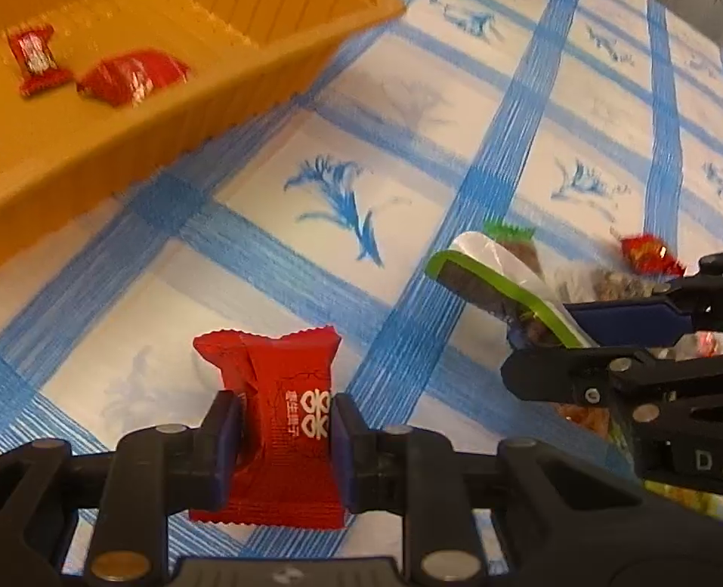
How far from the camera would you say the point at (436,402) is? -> Approximately 8.8 inches.
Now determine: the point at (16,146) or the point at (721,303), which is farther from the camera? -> The point at (16,146).
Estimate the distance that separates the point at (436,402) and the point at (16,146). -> Approximately 8.8 inches.
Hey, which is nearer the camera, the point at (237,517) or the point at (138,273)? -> The point at (237,517).
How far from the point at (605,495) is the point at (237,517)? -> Approximately 4.2 inches.
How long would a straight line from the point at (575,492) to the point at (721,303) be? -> Approximately 5.2 inches.
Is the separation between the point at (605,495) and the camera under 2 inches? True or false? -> False.
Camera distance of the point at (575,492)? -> Approximately 3.3 inches.
